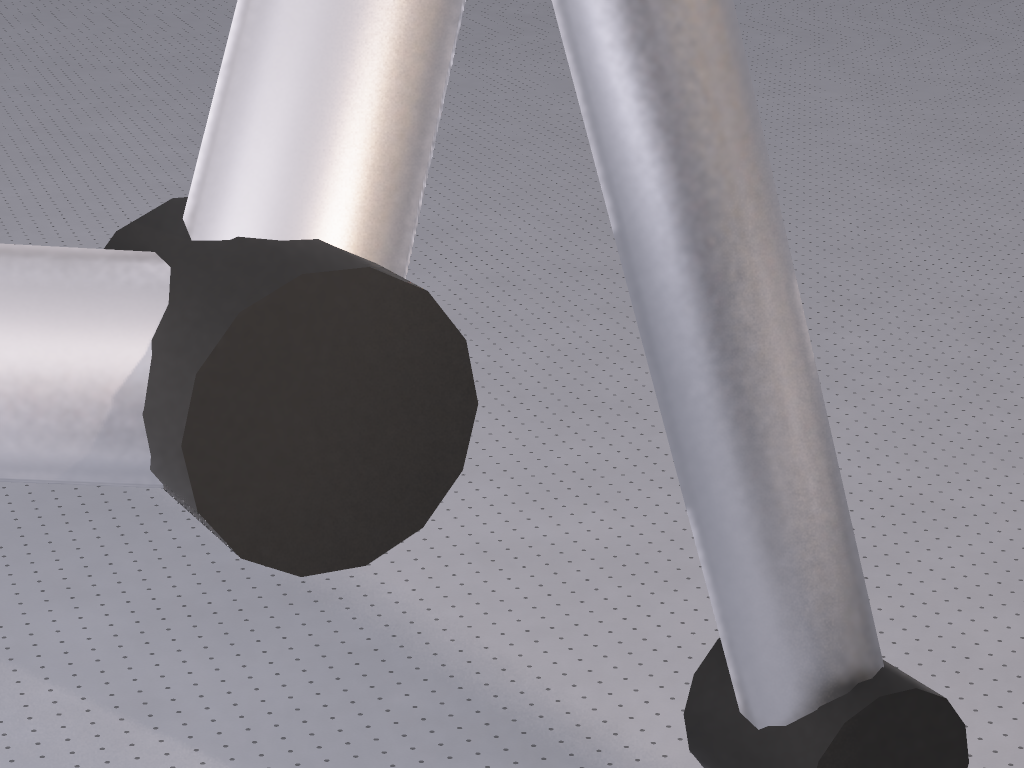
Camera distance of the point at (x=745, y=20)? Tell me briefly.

It's about 99.5 in away.

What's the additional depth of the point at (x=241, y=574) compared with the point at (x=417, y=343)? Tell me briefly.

Something like 23.7 in.

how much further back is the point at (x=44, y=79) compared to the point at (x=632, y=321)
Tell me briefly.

by 28.5 in

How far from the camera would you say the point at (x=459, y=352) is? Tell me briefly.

It's roughly 14.6 in from the lens.

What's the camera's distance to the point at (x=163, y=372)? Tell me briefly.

The depth is 14.2 in.

